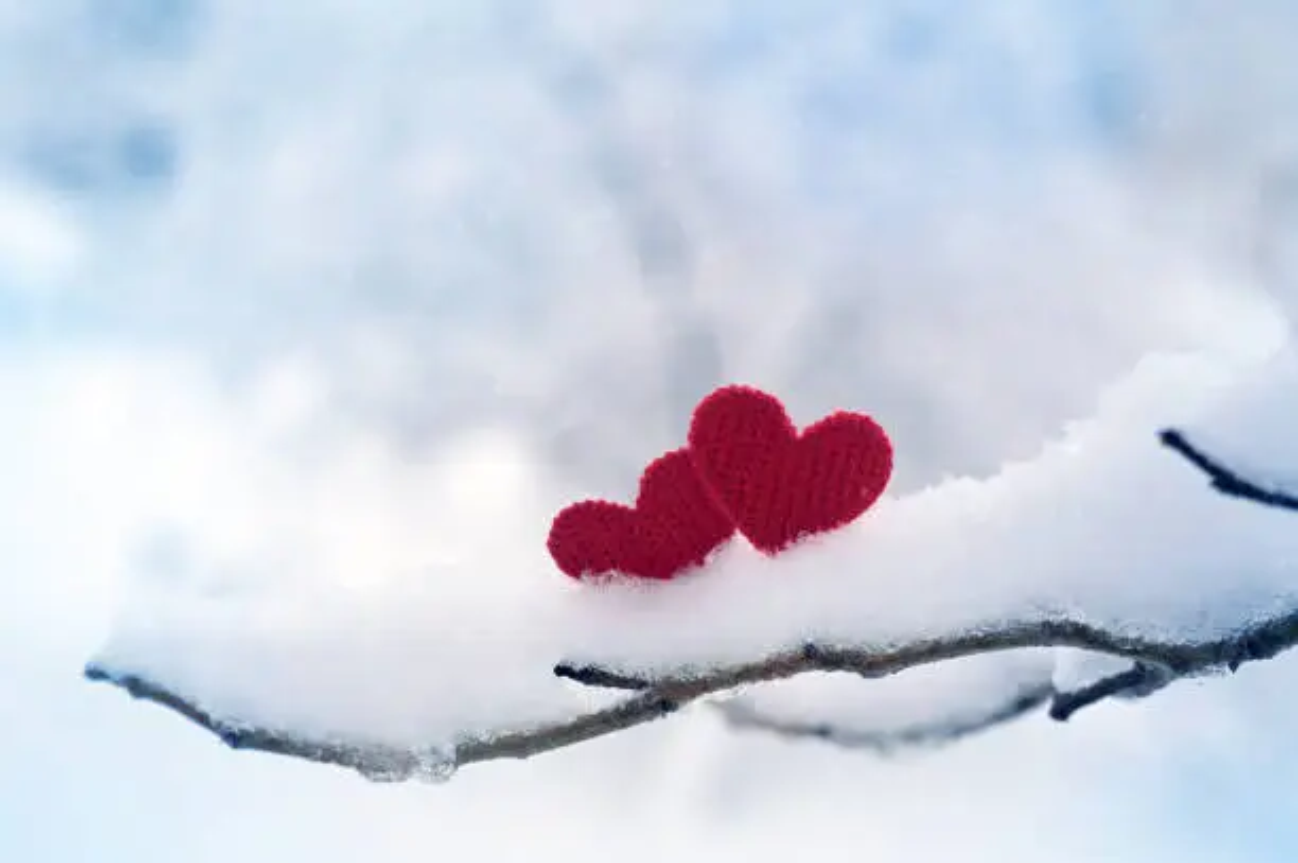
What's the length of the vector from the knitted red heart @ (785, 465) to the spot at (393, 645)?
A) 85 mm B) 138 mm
A
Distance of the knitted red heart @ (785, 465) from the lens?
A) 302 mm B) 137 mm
A
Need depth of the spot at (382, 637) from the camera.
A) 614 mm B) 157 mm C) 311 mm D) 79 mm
C
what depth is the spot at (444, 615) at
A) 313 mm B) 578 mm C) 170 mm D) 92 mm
A
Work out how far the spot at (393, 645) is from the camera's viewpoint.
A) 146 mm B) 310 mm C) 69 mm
B
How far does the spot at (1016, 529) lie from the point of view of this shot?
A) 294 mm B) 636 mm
A
